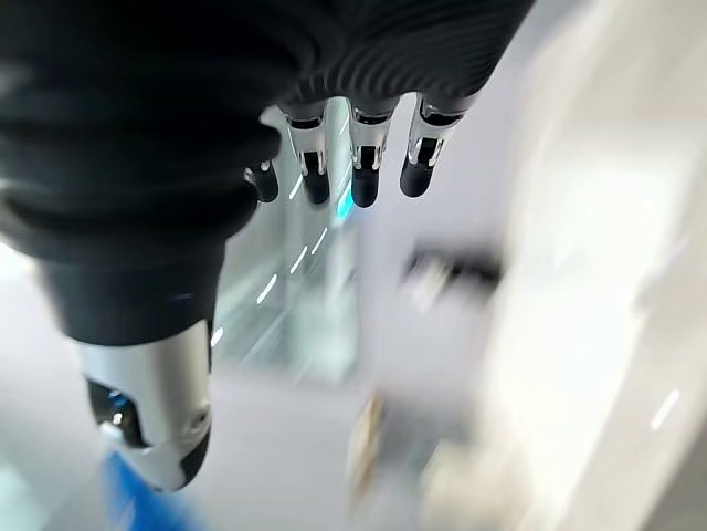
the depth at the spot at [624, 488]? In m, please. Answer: 0.283 metres
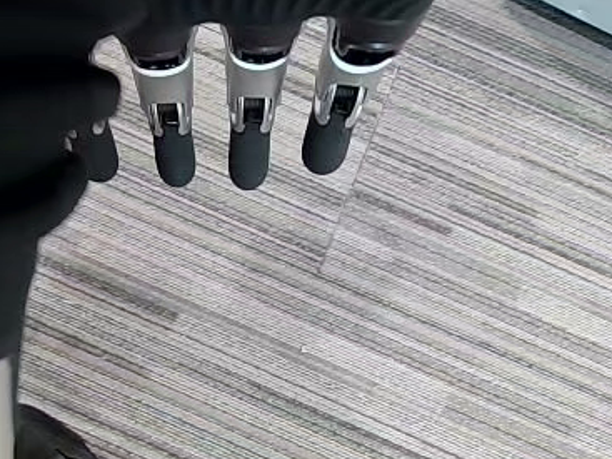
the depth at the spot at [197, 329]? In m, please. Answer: 0.534 metres
